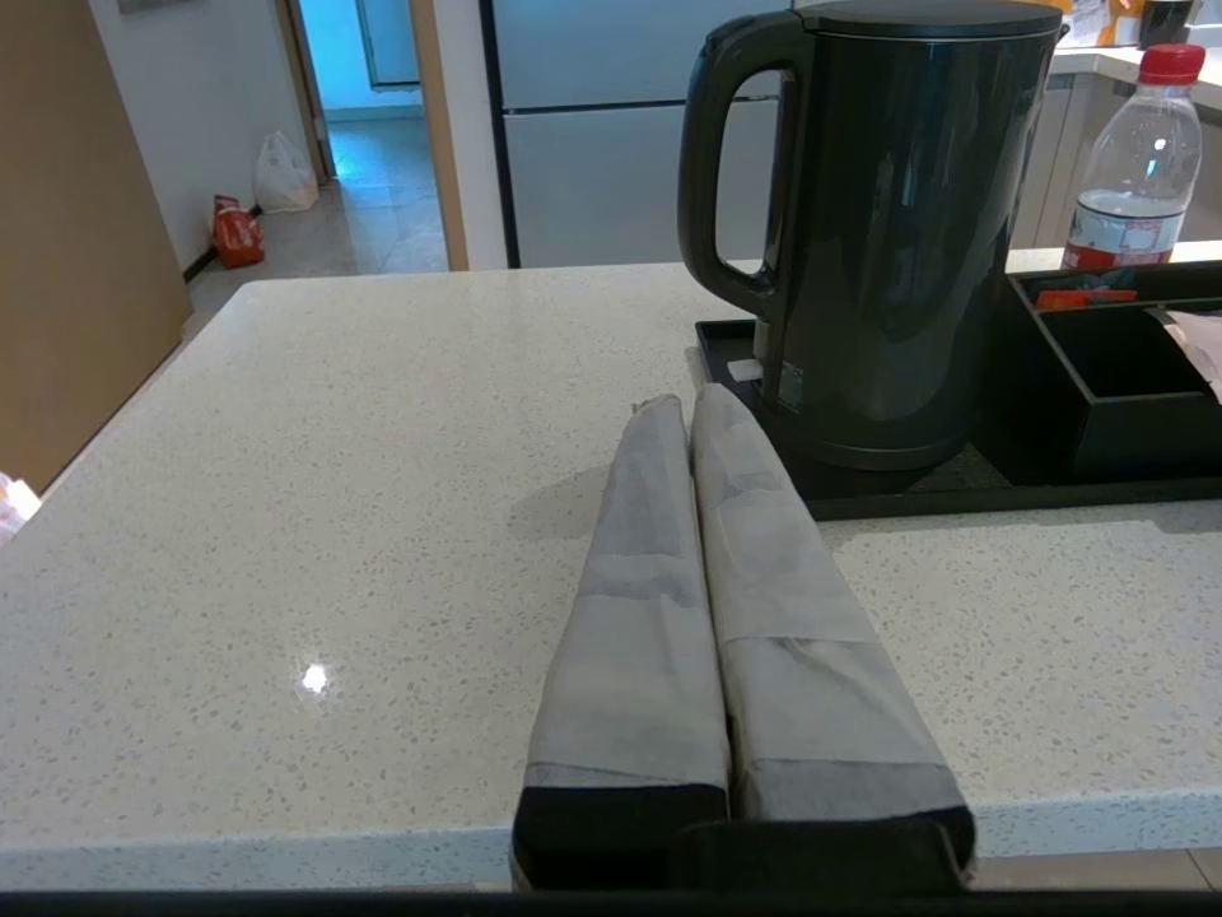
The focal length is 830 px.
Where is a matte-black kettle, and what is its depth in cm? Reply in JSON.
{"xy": [912, 74], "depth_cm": 38.8}
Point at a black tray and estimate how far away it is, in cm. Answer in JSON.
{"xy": [992, 479], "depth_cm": 50.1}
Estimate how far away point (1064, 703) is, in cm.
36.4
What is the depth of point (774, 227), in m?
0.479
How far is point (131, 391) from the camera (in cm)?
255.3
